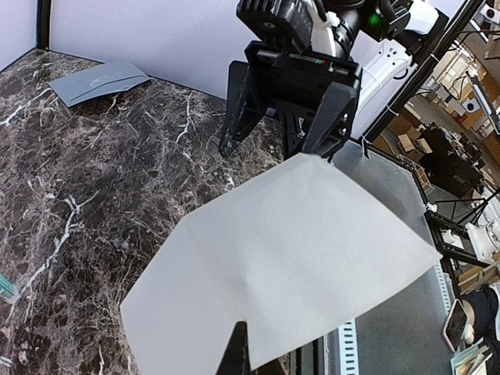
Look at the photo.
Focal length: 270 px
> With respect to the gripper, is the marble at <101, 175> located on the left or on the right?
left
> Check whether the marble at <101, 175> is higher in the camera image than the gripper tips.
yes
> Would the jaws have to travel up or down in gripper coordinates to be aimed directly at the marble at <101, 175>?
down
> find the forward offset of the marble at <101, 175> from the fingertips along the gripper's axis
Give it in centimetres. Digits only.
28.9
